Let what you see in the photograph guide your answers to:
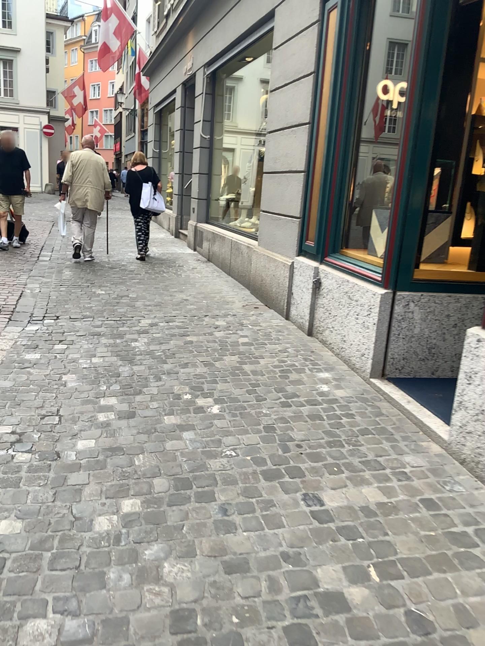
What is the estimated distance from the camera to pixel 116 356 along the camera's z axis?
3.84 meters

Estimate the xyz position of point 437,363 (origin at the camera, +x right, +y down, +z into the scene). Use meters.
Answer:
(1.30, 0.32, 3.59)

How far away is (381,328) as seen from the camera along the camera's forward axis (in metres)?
3.50

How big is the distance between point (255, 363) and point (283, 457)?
1.30 m

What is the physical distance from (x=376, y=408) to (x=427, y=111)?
70.0 inches

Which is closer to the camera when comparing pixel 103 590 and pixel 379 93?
pixel 103 590

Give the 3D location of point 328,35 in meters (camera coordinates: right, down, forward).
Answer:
(0.66, -2.14, 4.11)

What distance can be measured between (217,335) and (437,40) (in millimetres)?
2563

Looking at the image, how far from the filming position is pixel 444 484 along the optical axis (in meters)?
2.42

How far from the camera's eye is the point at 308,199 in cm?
442

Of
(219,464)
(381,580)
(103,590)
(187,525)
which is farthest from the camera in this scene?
(219,464)

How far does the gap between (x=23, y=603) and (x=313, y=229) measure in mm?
3435

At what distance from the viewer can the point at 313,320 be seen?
450cm

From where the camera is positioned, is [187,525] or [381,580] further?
[187,525]

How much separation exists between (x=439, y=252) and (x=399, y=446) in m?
1.94

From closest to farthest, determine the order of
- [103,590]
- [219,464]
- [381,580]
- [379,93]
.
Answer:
[103,590], [381,580], [219,464], [379,93]

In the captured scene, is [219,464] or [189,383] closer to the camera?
[219,464]

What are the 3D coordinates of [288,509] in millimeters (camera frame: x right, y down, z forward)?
(188, 786, 2184)

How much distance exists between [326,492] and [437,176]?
117 inches

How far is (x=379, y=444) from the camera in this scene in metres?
2.76

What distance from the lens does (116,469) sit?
7.86ft

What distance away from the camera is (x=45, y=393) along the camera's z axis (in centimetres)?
314

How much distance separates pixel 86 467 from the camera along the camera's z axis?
240 centimetres
